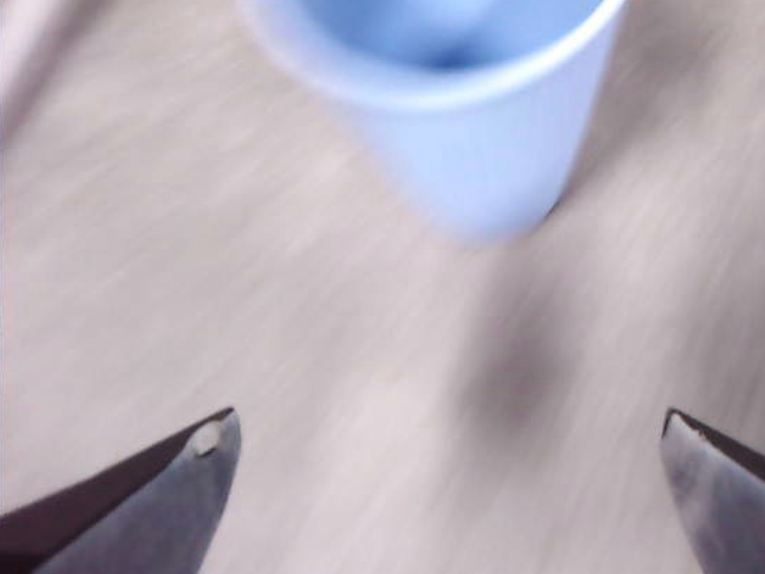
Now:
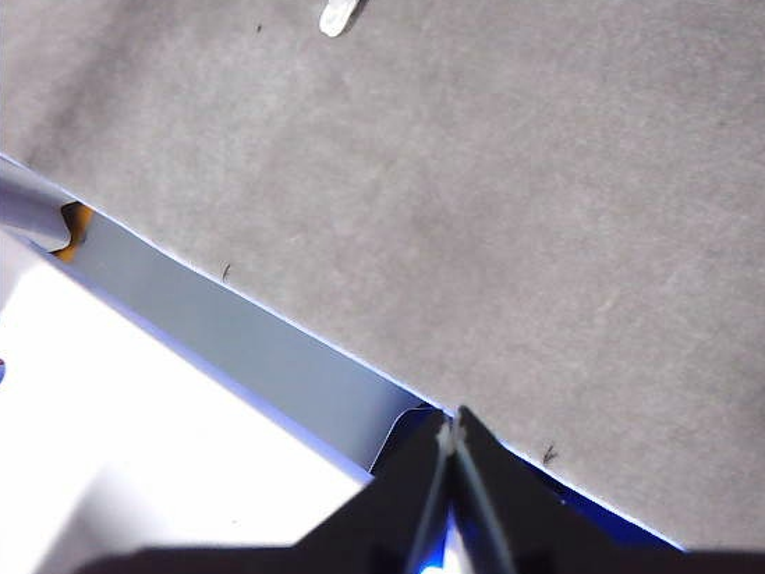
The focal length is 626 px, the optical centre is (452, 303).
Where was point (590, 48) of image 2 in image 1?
[285, 287]
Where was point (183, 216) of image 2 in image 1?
out of view
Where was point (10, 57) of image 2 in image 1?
out of view
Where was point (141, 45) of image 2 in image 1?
out of view
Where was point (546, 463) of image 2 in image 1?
out of view
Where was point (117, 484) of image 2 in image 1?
out of view
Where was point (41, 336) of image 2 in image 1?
out of view
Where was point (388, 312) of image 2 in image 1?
out of view
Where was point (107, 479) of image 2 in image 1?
out of view
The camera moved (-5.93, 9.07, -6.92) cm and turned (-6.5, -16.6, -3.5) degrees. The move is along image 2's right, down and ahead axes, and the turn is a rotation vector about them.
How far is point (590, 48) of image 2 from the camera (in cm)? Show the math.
Match in image 1: (285, 287)
Lens distortion: small
Without the rotation = (285, 287) rotated by (6.5, 16.6, 3.5) degrees = (473, 212)
Parallax in y = 212 - 48 = 164 px
Pixels from centre = 212 - 303 = -91 px
Depth = (focal length * move down - pixels from centre * move ahead) / parallax = (626 * 9.07 - (-91) * (-6.92)) / 164 = (5677.82 - 629.72) / 164 = 5048.1 / 164 = 30.8 cm
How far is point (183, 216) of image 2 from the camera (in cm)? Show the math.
Match in image 1: out of view, so can't triangulate
Depth by eye ~ 40.0 cm
